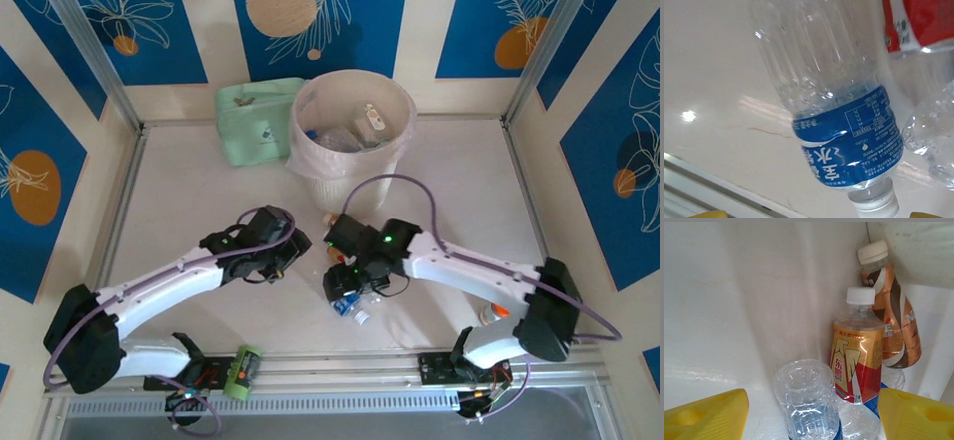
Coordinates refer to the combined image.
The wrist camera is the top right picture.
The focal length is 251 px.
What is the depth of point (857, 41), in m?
0.177
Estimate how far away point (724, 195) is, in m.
0.256
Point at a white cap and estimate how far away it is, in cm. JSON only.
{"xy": [876, 209], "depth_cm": 16.4}
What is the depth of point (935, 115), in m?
0.148
